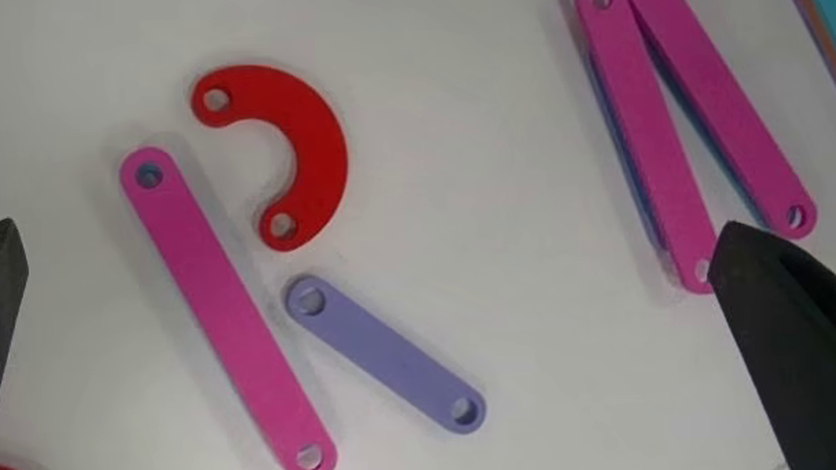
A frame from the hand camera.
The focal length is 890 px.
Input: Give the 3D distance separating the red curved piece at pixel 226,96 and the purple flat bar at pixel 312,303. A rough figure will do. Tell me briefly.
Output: About 81 mm, straight-line.
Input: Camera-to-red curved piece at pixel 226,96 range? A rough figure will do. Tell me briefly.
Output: The depth is 321 mm.
